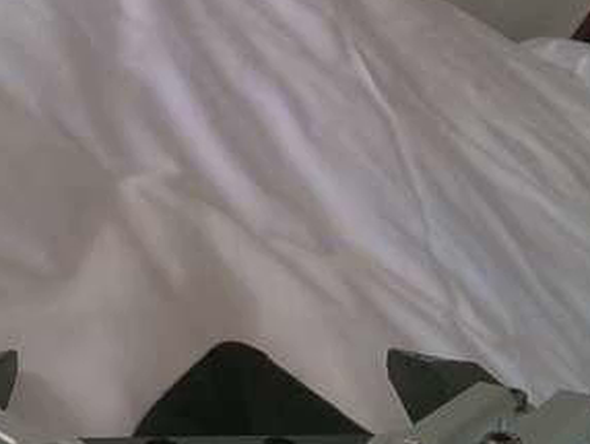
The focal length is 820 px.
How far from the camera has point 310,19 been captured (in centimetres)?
74.7

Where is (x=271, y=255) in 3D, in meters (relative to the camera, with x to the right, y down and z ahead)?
(-0.011, 0.014, 0.354)

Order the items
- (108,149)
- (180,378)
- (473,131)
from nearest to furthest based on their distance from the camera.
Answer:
(180,378), (108,149), (473,131)

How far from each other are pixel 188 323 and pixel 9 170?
3.39 inches

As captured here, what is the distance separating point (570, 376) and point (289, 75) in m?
0.270

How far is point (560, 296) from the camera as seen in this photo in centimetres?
53.2

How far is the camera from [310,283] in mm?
351

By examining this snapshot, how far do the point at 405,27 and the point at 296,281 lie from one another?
2.355 feet

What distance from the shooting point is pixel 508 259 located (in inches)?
20.45

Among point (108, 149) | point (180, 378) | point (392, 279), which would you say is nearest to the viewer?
point (180, 378)

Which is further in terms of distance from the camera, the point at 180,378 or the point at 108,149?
the point at 108,149

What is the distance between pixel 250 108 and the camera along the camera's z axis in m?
0.502

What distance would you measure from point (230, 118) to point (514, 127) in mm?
442

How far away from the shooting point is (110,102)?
391mm

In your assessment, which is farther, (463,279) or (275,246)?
(463,279)

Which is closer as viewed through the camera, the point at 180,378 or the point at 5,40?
the point at 180,378

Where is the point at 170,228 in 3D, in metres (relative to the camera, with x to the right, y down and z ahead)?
(-0.051, 0.003, 0.327)

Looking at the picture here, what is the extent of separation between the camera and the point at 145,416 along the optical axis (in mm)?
221

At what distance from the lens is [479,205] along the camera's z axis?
55.6cm

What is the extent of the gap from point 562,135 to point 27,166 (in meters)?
0.762

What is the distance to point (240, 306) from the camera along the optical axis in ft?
1.004

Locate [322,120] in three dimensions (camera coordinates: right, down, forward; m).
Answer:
(0.017, -0.066, 0.536)
